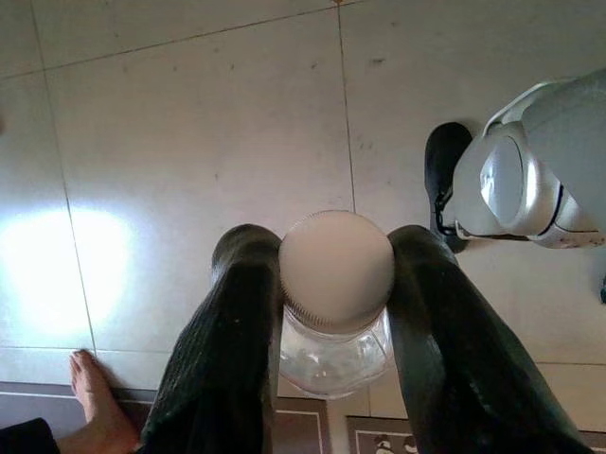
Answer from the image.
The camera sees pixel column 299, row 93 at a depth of 60 cm.
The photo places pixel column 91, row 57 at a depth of 67 cm.
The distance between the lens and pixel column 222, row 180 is 66 cm.
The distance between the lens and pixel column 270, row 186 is 64 cm.
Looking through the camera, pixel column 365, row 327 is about 9 cm away.
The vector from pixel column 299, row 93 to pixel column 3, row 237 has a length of 70 cm.
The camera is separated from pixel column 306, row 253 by 9 cm.
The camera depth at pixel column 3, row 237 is 81 cm.
